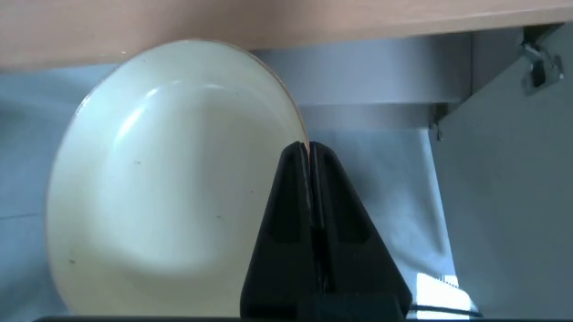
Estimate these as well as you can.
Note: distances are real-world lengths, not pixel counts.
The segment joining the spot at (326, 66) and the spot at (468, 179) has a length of 326 mm.
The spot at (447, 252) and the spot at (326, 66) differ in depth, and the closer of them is the spot at (326, 66).
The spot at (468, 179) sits 524 mm from the camera.
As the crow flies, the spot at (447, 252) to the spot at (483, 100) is 588 mm.
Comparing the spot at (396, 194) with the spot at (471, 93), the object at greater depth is the spot at (396, 194).
